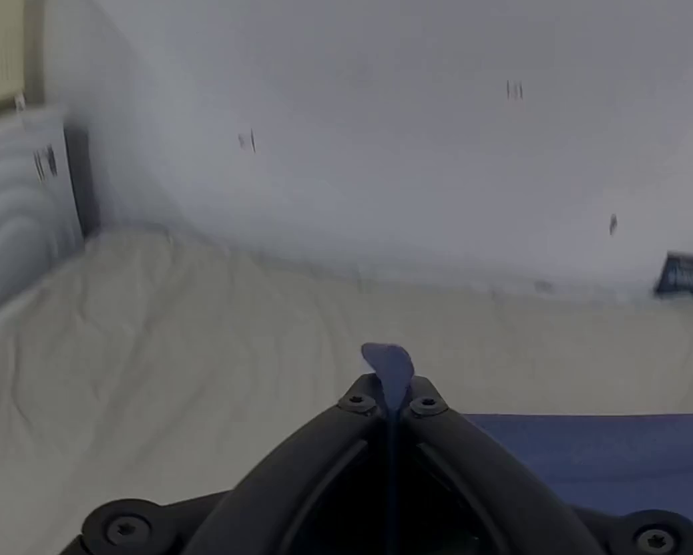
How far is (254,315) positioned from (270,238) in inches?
8.84

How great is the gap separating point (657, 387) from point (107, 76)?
4.319ft

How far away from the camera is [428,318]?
2.638 feet

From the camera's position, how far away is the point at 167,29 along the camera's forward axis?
65.0 centimetres

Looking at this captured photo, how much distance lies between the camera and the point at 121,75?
685 mm

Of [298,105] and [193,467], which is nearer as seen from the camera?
[193,467]

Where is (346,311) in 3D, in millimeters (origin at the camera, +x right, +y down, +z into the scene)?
(0, 75, 836)

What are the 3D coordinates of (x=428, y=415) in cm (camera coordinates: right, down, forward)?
(1.9, 3.5, 8.9)

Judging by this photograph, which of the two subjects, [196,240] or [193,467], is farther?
[196,240]

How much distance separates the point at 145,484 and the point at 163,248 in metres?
0.655

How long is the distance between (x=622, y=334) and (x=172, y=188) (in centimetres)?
111.0

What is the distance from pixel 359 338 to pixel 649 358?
604 mm

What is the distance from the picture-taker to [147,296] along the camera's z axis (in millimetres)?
861

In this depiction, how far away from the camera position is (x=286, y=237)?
3.104 feet

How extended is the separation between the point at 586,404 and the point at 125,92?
1.130 meters

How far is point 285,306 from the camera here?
853 millimetres

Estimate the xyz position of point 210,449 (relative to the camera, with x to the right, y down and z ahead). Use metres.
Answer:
(-0.214, 0.272, 0.542)

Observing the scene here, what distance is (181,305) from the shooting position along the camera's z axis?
0.849 m

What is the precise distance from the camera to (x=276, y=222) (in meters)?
0.928

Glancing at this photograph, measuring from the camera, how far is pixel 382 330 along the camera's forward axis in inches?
30.59
